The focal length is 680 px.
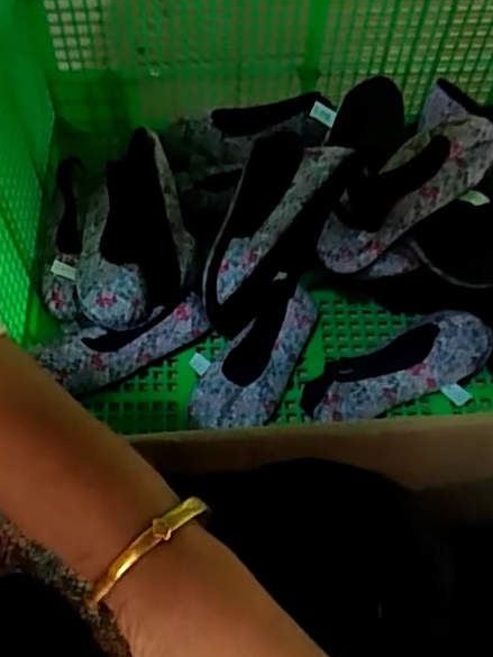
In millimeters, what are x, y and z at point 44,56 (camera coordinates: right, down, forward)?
(-254, -332, 878)

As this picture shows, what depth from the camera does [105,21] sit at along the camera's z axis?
87.6cm

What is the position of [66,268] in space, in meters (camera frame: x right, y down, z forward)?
(-0.219, -0.069, 0.823)

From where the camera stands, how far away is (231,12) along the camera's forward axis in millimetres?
891

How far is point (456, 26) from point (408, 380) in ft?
1.496

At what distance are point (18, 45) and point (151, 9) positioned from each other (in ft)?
0.602

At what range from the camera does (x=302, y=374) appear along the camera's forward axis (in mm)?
846

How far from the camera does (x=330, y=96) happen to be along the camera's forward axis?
98.4 centimetres

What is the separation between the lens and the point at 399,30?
0.911m

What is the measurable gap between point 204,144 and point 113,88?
0.464 feet

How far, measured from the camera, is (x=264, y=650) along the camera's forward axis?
0.202 meters

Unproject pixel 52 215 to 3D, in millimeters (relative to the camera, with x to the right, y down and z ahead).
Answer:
(-255, -143, 893)

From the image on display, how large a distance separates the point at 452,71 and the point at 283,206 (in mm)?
351

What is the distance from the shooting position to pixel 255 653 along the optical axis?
7.91 inches

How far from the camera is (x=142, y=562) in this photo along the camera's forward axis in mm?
214

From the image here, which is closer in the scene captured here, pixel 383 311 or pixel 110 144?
pixel 383 311

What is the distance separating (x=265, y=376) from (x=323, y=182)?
225 mm

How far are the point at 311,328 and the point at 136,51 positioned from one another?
43.4cm

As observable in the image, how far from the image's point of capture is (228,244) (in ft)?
2.694
